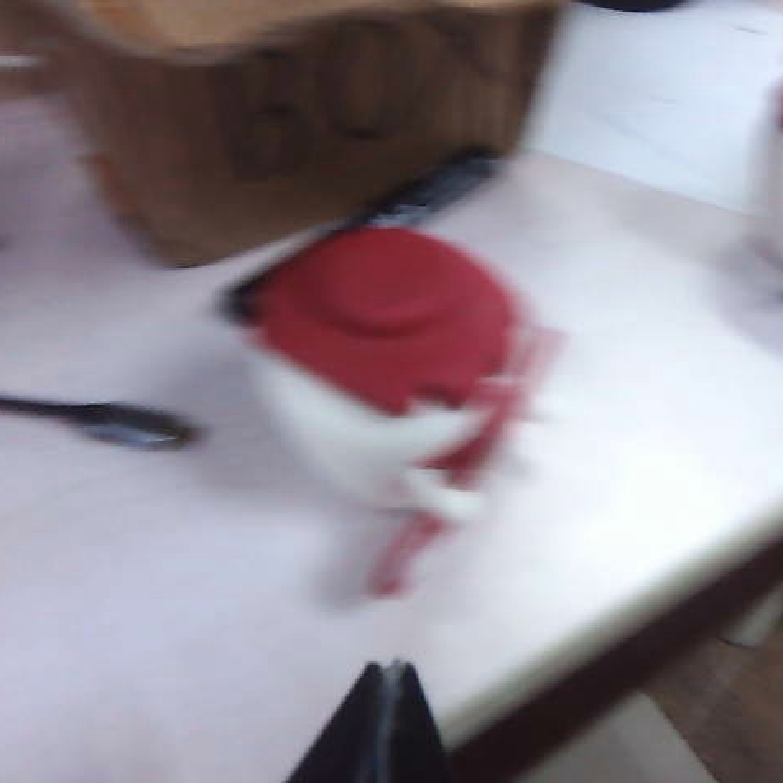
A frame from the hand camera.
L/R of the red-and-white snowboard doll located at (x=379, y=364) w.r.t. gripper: left
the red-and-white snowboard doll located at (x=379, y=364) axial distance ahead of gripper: 8.0 cm
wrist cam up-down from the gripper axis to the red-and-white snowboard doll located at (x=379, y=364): up by 0.5 cm
